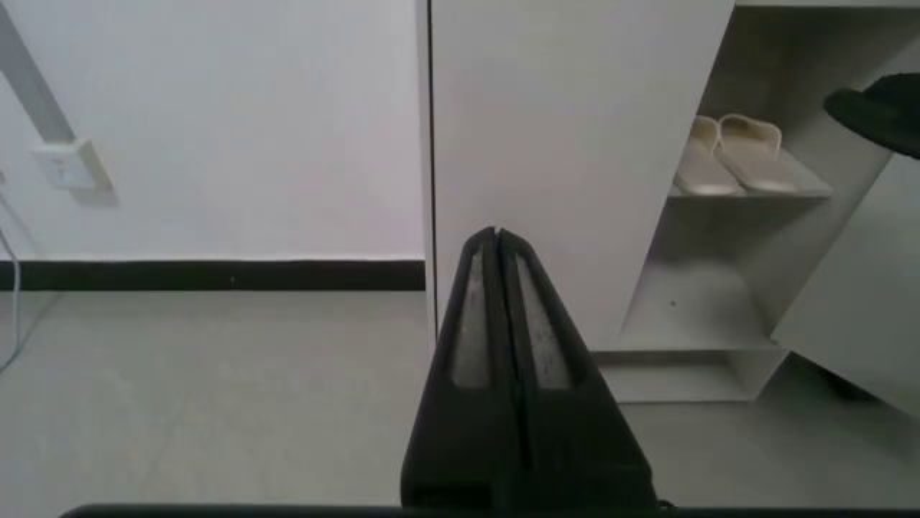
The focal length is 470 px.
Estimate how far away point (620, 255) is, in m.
0.61
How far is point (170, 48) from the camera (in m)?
0.72
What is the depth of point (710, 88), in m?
0.78
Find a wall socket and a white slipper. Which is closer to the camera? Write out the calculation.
Wall socket: pixel (68, 160), depth ≈ 79.6 cm
White slipper: pixel (749, 153), depth ≈ 68.0 cm
Comparison: 68.0 < 79.6
Closer to the camera: white slipper
